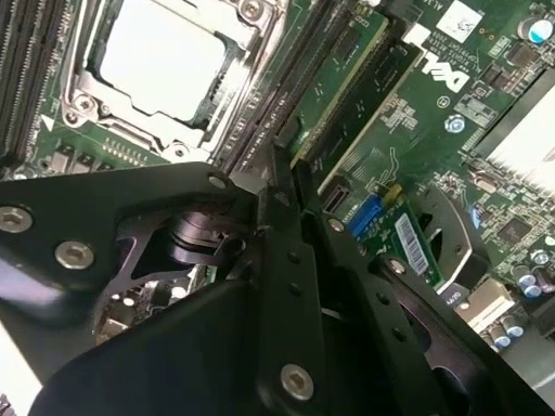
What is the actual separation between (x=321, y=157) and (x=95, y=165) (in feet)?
0.356

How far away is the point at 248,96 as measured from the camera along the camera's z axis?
180 millimetres

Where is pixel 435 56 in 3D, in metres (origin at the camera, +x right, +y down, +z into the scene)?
(0.063, -0.060, 0.172)

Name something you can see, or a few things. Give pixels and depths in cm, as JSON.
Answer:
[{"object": "CPU socket", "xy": [160, 51], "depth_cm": 16.7}, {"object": "green motherboard", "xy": [415, 142], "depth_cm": 19.2}, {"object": "finned silver heatsink", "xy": [544, 131], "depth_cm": 17.7}]

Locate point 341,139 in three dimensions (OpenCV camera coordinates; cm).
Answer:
(2.5, -2.7, 16.8)

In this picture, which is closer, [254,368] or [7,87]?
[254,368]

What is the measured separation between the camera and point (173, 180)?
0.354ft

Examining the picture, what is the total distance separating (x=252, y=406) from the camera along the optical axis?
0.063 meters

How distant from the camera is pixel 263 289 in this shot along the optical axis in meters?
0.083

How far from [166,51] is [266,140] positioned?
0.186 ft

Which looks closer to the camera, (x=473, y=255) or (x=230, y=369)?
(x=230, y=369)

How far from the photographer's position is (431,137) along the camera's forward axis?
0.624 feet

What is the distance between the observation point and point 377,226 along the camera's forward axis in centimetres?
19.3

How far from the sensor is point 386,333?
0.087 meters

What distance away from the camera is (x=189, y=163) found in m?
0.120

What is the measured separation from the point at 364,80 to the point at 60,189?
0.128 meters

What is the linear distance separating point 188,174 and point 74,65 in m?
0.100

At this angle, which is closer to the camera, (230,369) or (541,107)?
(230,369)
